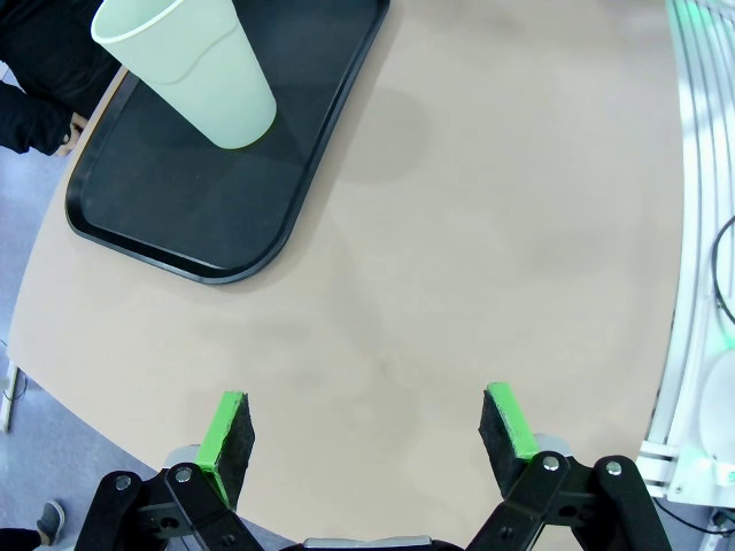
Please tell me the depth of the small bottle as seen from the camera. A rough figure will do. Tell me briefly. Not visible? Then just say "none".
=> none
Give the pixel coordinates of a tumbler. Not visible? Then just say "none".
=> (190, 69)
